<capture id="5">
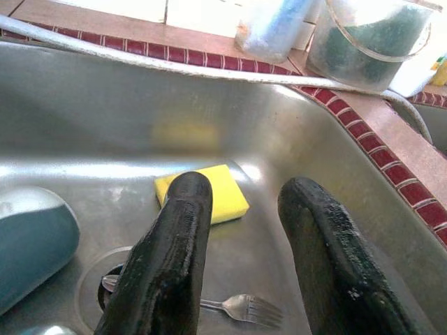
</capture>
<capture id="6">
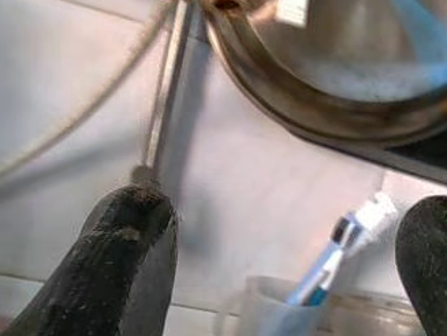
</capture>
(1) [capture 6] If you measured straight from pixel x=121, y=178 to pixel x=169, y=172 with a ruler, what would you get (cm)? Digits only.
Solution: 4.2
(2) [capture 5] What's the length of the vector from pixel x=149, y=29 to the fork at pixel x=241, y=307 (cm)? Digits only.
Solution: 30.1
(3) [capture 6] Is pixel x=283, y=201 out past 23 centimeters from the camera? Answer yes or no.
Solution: Yes
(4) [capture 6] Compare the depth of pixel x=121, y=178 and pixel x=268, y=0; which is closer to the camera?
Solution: pixel x=268, y=0
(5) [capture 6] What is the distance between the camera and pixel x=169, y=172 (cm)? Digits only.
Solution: 48.6
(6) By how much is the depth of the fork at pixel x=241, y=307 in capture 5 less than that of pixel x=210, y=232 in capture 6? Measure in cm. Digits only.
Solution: 23.3
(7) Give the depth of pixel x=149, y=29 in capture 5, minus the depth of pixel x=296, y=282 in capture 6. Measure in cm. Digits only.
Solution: -21.8
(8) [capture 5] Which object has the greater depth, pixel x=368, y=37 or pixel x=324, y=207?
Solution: pixel x=368, y=37
